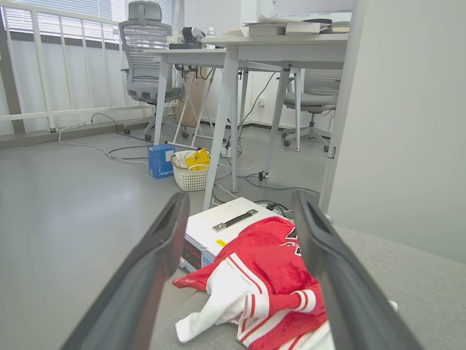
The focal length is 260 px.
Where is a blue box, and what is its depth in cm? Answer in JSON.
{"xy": [160, 152], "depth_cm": 162.2}
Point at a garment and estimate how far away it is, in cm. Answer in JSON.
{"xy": [266, 304], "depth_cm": 26.2}
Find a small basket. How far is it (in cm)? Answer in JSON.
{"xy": [190, 179], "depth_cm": 148.8}
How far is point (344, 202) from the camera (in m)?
0.745
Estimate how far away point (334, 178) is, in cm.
74.5
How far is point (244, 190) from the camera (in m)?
1.561
